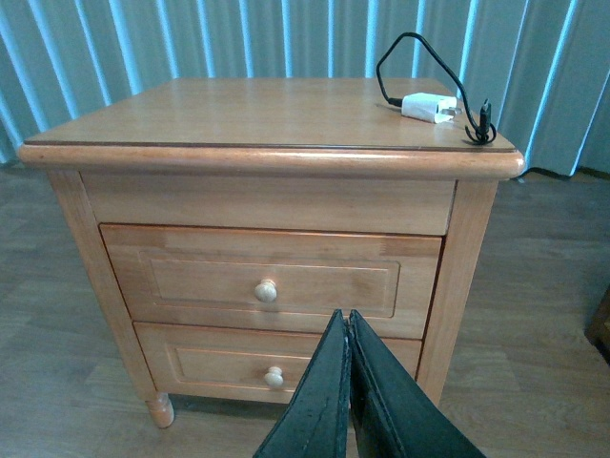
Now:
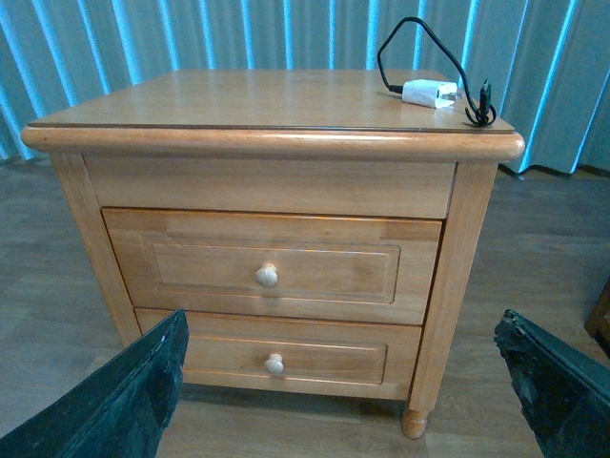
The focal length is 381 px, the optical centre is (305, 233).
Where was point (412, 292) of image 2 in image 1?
[412, 307]
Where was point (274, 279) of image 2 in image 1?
[273, 294]
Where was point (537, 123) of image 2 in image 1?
[536, 126]
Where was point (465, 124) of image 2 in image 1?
[465, 142]
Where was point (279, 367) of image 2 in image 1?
[279, 380]
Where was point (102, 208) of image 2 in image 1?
[100, 224]
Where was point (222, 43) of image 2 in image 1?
[221, 47]
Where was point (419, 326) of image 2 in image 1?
[419, 340]
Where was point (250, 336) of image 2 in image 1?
[249, 349]
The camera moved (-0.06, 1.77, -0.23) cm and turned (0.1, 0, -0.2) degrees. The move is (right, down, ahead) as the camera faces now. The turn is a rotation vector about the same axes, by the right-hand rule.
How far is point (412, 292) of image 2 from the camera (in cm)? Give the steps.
Match in image 1: (412, 307)
Lens distortion: small
With the camera's turn undone = (412, 307) rotated by (-0.1, 0, 0.2) degrees = (412, 308)
Shift in y = 308 - 292 = 16 px
Pixels from centre = 308 - 233 = 75 px
Depth = (focal length × move down - pixels from centre × move ahead) / shift = (381 × 1.77 - 75 × (-0.23)) / 16 = (674.37 - (-17.25)) / 16 = 691.62 / 16 = 43.2 cm
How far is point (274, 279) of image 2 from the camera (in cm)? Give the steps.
Match in image 1: (273, 294)
Lens distortion: small
With the camera's turn undone = (273, 294) rotated by (-0.1, 0, 0.2) degrees = (273, 295)
Shift in y = 295 - 279 = 16 px
Pixels from centre = 295 - 233 = 62 px
Depth = (focal length × move down - pixels from centre × move ahead) / shift = (381 × 1.77 - 62 × (-0.23)) / 16 = (674.37 - (-14.26)) / 16 = 688.63 / 16 = 43.0 cm
